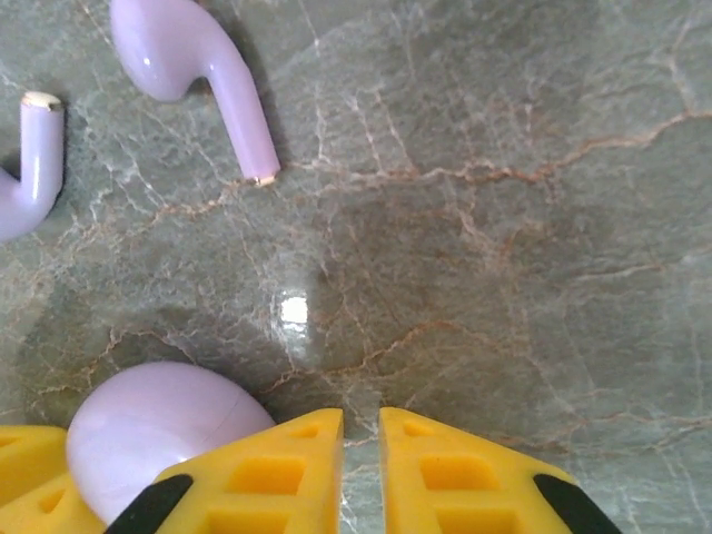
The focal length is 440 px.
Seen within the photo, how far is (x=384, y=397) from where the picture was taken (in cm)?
8.9

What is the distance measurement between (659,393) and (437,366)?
1.50 inches

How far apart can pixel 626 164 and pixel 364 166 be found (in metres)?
0.039

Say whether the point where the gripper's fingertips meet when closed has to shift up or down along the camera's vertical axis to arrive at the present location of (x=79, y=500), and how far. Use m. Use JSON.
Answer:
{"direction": "down", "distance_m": 0.017}

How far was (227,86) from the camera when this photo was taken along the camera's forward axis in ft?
0.213

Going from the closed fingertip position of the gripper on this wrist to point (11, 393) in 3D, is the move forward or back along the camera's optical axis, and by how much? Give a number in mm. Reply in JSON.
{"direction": "forward", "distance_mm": 26}

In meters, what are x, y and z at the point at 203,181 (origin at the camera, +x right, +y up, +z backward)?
(-0.029, 0.015, -0.079)

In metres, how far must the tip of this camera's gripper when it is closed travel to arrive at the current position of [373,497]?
0.022

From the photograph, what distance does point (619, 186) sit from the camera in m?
0.063

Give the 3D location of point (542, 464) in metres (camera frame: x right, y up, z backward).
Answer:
(0.028, -0.031, -0.066)

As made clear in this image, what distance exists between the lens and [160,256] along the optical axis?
0.088m

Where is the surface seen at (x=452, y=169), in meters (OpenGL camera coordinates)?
(0.014, 0.015, -0.068)

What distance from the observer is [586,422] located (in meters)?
0.081

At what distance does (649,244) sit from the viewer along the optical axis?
0.065m

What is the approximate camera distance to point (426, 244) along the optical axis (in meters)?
0.074

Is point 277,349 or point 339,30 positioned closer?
point 339,30

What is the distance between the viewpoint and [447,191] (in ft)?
0.227

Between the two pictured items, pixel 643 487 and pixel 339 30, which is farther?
pixel 643 487

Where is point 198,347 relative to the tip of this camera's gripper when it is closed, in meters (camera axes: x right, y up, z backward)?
(-0.036, 0.017, -0.002)

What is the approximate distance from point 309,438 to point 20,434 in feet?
0.288

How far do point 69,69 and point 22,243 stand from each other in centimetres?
4.2

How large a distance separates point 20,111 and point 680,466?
14.0 centimetres

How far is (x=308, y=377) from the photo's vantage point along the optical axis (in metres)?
0.092

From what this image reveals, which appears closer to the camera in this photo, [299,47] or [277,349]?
[299,47]

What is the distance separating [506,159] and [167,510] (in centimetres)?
6.7
